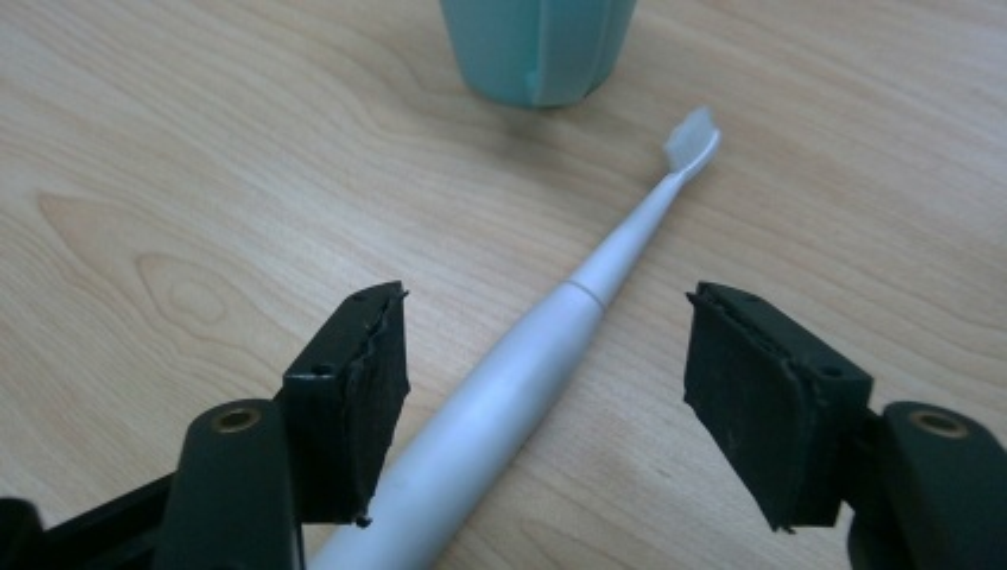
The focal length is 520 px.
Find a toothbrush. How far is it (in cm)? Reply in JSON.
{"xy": [452, 461], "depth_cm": 13.4}
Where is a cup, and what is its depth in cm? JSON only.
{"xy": [542, 41], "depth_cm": 13.4}
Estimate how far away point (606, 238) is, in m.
0.17
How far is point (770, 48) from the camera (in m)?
0.21
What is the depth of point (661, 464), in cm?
15.3
